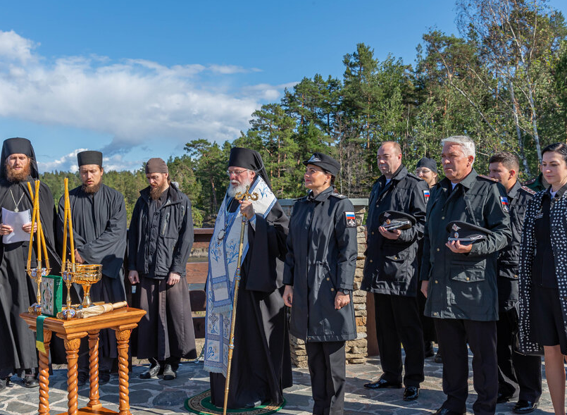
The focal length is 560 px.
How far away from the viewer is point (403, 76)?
141 ft

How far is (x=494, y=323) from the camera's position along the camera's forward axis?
452cm

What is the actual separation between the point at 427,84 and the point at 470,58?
5.07 meters

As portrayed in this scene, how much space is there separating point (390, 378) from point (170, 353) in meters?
2.29

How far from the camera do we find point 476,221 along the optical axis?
4419 mm

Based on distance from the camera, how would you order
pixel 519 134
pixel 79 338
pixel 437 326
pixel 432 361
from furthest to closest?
1. pixel 519 134
2. pixel 432 361
3. pixel 437 326
4. pixel 79 338

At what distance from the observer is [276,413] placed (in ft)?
16.5

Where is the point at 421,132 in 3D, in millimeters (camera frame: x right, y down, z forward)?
(7515, -4122, 31598)

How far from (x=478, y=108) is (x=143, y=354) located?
82.4 feet

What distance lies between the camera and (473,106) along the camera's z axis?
2798cm

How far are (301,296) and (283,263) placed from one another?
2.20ft

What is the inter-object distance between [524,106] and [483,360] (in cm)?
2596

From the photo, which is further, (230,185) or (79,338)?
(230,185)

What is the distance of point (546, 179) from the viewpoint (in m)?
4.35

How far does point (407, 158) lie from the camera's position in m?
33.9

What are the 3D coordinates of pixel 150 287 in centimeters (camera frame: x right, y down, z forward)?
(-146, 87, 611)

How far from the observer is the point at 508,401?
17.4 ft

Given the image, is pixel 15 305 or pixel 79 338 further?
pixel 15 305

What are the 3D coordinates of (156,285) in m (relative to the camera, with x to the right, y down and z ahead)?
(-1.40, 0.85, 6.11)

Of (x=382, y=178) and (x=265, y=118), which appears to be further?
(x=265, y=118)

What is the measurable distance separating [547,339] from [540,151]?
899 inches

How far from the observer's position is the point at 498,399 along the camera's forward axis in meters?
5.29

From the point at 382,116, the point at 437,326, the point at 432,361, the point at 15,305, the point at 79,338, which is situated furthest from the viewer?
the point at 382,116
